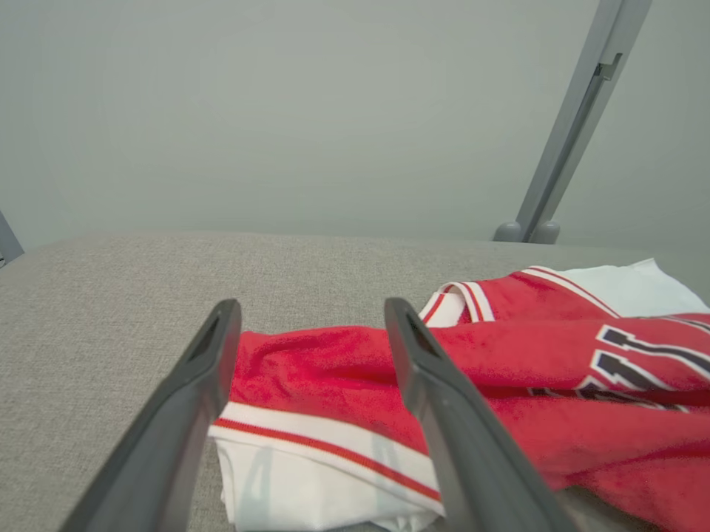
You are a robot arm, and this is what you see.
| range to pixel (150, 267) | 0.29 m |
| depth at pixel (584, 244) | 0.69 m |
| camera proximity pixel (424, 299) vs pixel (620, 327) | Pixel (620, 327) |
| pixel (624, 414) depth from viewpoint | 0.14 m |
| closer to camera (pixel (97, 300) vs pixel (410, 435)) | Pixel (410, 435) |
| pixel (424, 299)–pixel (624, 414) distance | 0.14 m |
